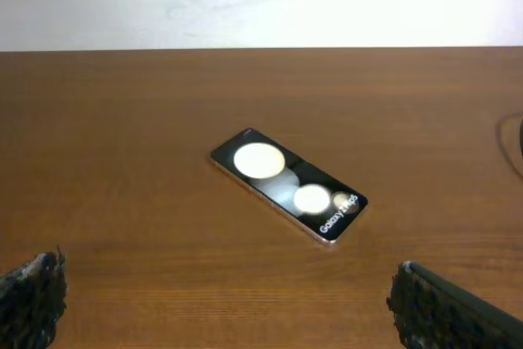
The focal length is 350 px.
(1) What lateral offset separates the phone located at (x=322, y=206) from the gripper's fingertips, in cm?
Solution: right by 8.6 cm
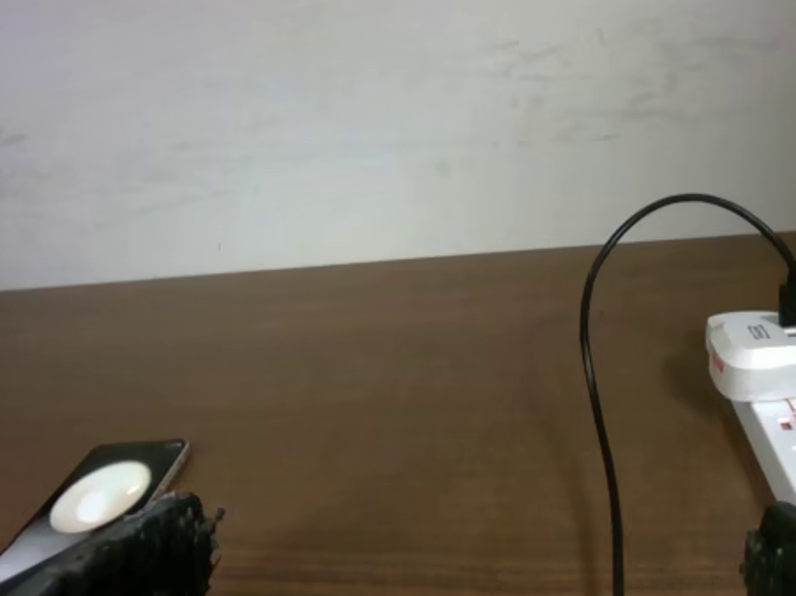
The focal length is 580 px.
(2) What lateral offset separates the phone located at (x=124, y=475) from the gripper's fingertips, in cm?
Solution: left by 23.4 cm
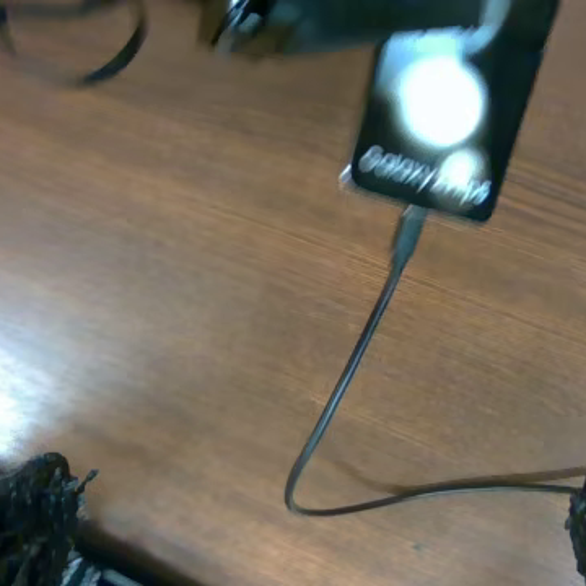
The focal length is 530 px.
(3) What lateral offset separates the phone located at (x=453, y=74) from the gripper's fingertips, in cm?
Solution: right by 4.9 cm
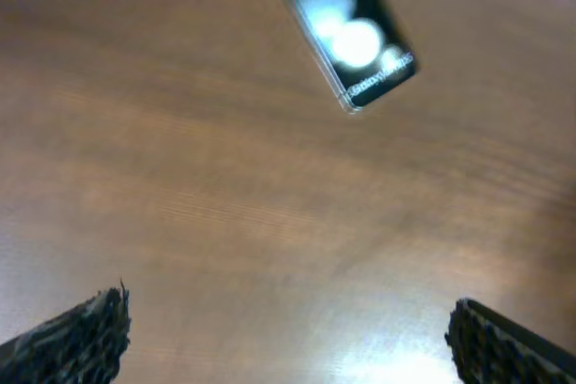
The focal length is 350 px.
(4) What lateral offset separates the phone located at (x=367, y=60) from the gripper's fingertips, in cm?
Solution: right by 5.6 cm
